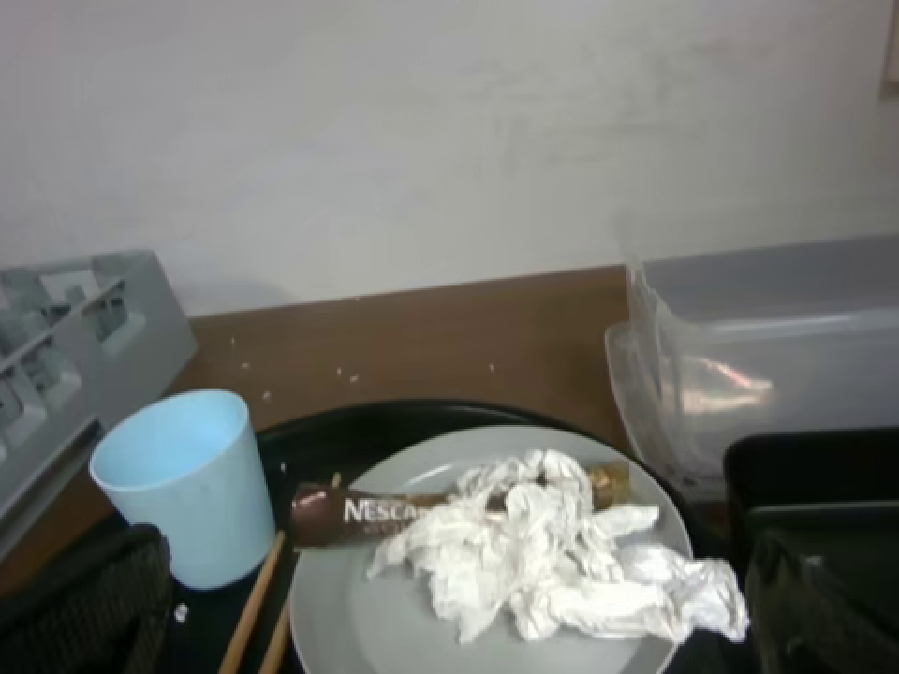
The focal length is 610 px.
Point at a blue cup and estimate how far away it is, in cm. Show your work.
Position in the image: (180, 448)
Endpoints: (143, 408), (261, 556)
Size in pixels = sqrt((261 - 143)**2 + (556 - 408)**2) = 189 px
True size ~ 10.3 cm
Distance from the camera = focal length * true size / size in pixels = 610 * 10.3 / 189 = 33.2 cm
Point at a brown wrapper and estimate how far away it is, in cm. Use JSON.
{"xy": [338, 515], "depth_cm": 29.7}
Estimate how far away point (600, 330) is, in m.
0.507
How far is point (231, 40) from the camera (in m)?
0.534
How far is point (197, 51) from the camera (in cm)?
53.9
